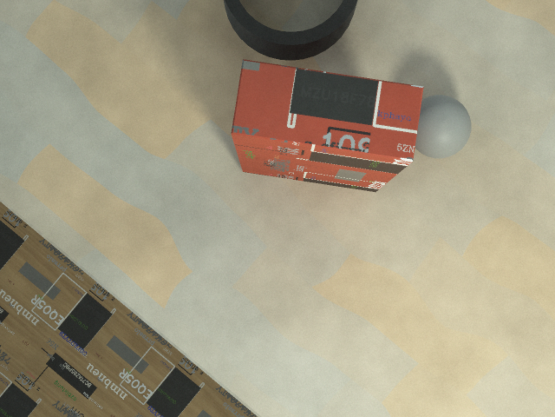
From this vantage point, how far off is the ball at (442, 127) in centimetres? Number only.
Answer: 66.8
What's the camera depth reading for the box at (323, 126) in centimetres? Number only.
Answer: 51.7
Please report the distance between the lens and the surface at (226, 129). Use centimetres. Number only.
Answer: 71.0
Work out how far the surface at (256, 46) is from the camera's viewpoint. Use centimetres. Number only.
Answer: 69.8
Say the depth of the surface at (470, 261). Use centimetres. Number only.
Answer: 70.4
Relative to the camera, is the surface at (362, 174) farther off than the surface at (427, 36)? Write 1 for yes and 0 for no.
Answer: 0
Let me know whether the surface at (318, 37) is farther from the camera than 200 centimeters. Write 1 for yes and 0 for no.
Answer: 0
